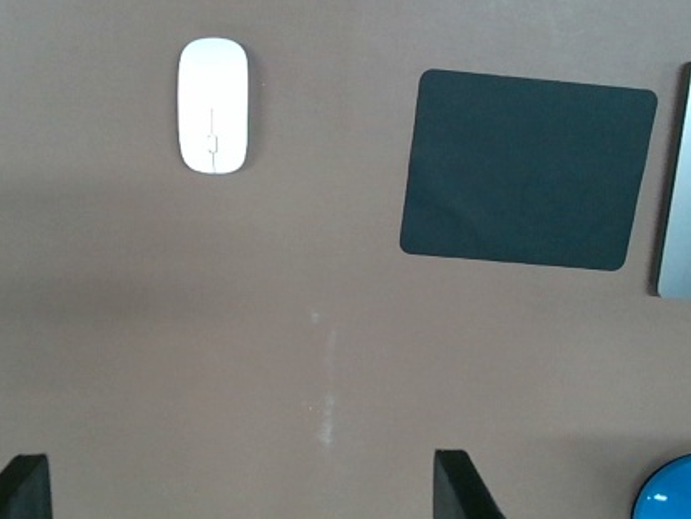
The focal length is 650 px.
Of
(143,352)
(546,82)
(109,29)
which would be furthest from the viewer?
(143,352)

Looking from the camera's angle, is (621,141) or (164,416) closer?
(621,141)

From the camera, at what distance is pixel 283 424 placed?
0.636 m

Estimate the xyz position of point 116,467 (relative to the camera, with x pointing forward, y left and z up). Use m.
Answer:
(0.634, 0.227, -0.206)

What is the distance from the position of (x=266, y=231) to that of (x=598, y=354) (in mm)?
335

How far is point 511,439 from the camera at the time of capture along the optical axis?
0.661 meters

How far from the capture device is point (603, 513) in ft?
2.280

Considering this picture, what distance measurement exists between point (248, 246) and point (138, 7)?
22.5cm

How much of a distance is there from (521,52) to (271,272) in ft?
0.942

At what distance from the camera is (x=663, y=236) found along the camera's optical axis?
24.02 inches

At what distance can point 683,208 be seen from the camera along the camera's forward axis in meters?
0.600

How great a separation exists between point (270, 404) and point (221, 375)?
5.5 cm

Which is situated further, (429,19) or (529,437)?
(529,437)

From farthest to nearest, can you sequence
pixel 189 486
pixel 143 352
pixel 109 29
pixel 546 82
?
pixel 189 486
pixel 143 352
pixel 546 82
pixel 109 29

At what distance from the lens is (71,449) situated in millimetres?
624

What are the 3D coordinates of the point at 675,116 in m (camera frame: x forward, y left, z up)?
(0.580, -0.285, 0.125)

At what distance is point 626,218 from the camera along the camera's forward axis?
0.604 meters

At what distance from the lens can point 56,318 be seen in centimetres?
58.4

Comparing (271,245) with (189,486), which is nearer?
(271,245)

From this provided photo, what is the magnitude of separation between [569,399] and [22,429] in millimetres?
531

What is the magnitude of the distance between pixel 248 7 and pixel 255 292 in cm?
24.9

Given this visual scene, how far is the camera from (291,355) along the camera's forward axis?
0.615 metres

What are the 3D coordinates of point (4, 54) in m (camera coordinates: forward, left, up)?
(0.512, 0.288, 0.173)
